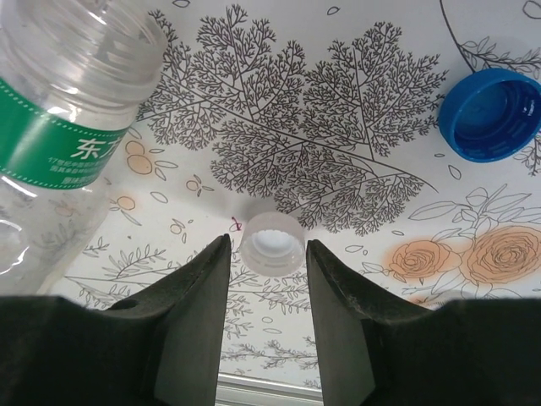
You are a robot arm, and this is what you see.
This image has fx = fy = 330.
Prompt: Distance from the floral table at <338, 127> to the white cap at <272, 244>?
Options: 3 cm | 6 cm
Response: 6 cm

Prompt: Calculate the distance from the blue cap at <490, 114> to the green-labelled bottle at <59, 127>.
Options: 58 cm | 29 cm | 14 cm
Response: 14 cm

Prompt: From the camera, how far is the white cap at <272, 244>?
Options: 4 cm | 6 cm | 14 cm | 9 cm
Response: 14 cm

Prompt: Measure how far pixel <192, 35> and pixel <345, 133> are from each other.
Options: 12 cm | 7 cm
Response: 7 cm

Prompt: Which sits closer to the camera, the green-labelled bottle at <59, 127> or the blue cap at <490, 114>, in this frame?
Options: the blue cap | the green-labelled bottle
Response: the green-labelled bottle

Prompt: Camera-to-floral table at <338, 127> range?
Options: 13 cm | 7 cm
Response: 13 cm

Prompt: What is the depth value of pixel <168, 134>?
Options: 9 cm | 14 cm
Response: 14 cm

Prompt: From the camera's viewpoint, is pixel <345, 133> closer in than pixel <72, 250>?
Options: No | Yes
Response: Yes

